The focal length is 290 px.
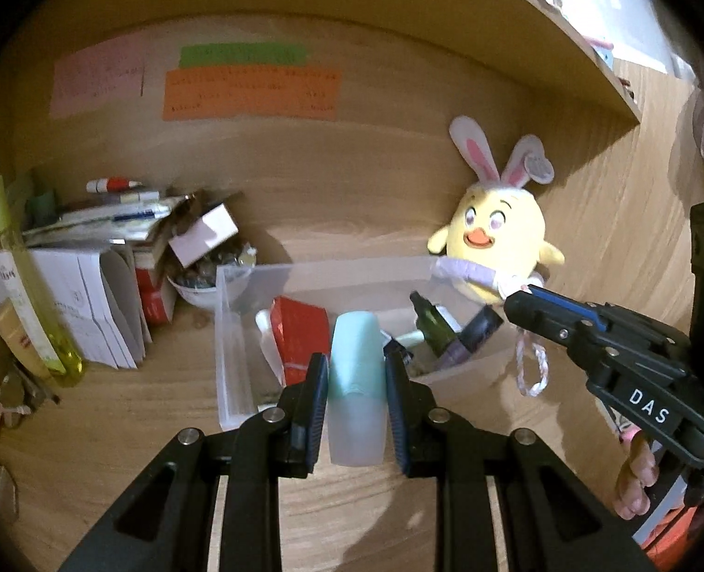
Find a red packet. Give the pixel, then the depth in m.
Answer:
[300,338], 0.255 m

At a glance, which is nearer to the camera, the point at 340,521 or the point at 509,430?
the point at 340,521

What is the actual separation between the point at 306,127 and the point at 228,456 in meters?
0.339

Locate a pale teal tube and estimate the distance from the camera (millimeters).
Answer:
[356,389], 108 millimeters

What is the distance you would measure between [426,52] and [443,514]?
435 mm

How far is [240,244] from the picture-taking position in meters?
0.327

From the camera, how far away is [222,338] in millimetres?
186

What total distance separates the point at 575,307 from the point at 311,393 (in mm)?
143

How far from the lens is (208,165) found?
287mm

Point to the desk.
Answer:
[126, 431]

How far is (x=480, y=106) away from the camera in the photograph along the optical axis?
343mm

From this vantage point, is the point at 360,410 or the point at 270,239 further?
the point at 270,239

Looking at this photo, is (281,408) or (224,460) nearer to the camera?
(224,460)

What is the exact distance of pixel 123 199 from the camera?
0.731 feet

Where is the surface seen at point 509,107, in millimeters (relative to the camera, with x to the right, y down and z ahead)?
(260, -297, 352)

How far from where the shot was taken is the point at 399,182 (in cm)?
38.9

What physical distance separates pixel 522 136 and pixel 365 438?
0.511 meters

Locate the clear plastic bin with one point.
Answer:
(228, 361)

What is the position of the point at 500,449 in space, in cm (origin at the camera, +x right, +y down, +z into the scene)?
(4.3, 4.7, 6.4)

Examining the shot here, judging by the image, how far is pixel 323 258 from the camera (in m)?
0.419

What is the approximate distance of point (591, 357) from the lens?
0.278 ft
